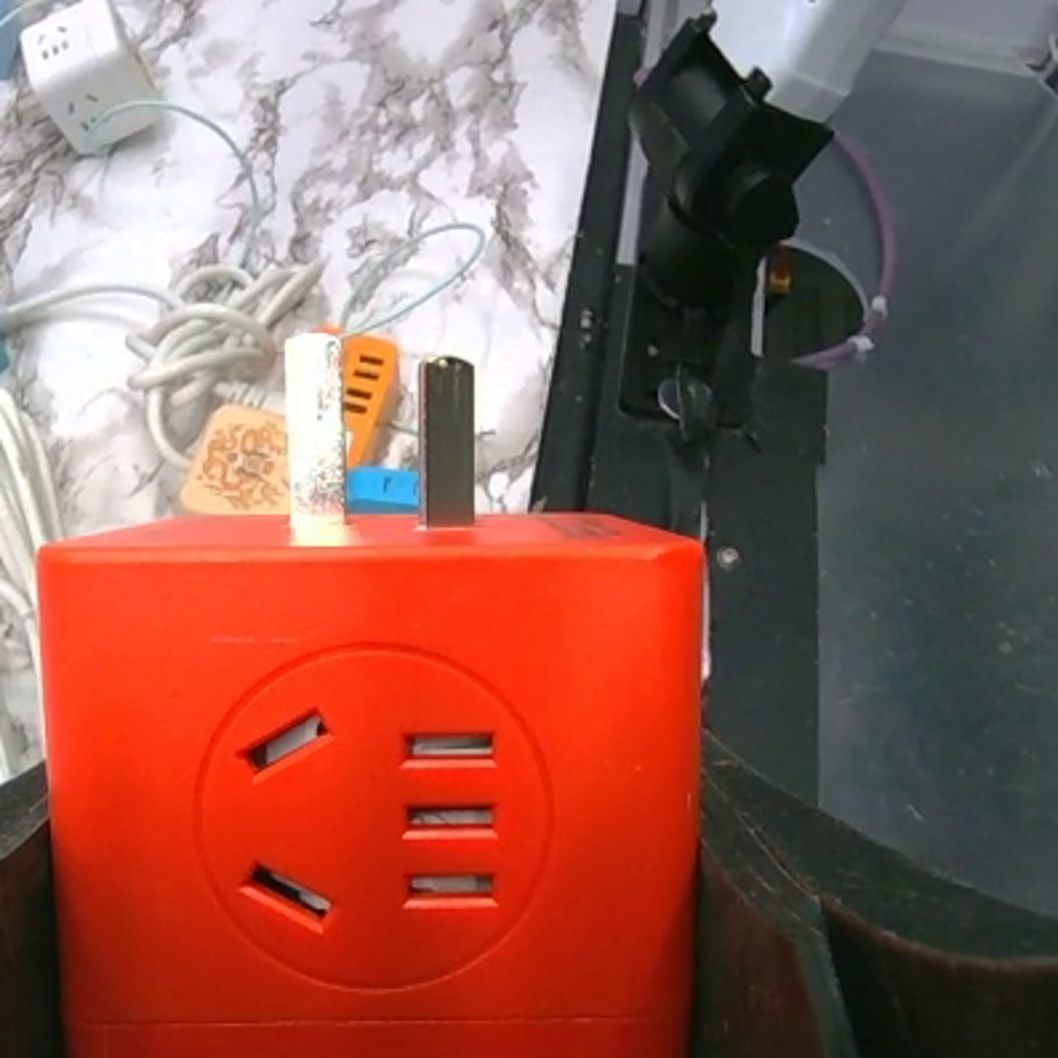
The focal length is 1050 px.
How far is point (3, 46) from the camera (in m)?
0.648
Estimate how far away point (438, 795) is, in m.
0.092
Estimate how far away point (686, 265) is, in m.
0.563
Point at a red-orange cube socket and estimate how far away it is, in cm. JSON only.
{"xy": [377, 776], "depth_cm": 9.1}
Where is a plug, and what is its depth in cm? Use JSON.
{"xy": [86, 70], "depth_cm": 58.2}
